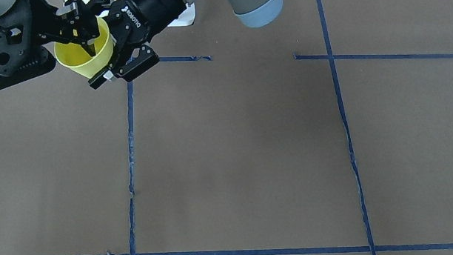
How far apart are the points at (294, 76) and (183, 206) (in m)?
0.357
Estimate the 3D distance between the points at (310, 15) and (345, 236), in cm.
48.4
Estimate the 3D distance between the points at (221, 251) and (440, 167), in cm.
43.9
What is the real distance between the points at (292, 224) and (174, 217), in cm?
20.1
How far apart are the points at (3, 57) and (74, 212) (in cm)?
35.7
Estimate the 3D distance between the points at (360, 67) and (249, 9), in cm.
34.8
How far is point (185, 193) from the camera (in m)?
0.888
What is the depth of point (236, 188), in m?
0.892
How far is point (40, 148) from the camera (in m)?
0.910
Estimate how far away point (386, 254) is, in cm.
85.3
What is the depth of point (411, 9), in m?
1.078
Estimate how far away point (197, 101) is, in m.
0.964
